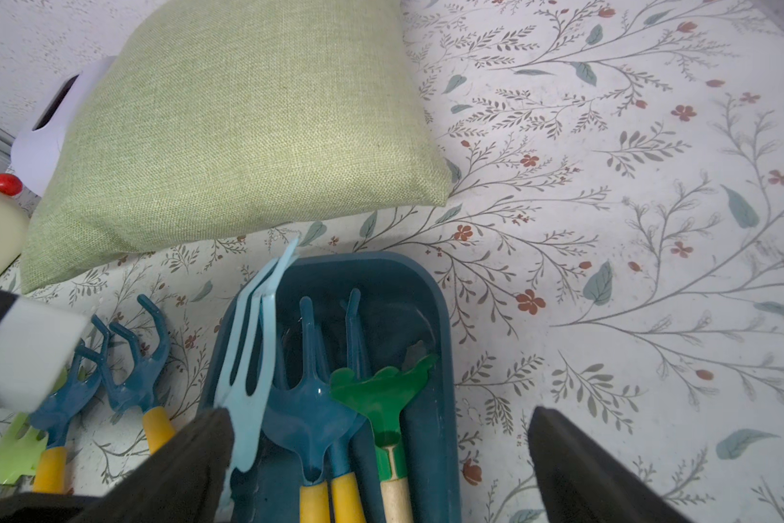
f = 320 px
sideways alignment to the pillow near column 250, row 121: Left by 4.0 inches
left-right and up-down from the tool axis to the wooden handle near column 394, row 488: Right by 0.3 inches, then down by 4.9 inches
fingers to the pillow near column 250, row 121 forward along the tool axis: 7.9 inches
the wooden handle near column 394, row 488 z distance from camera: 7.7 inches
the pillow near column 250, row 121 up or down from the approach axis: Up
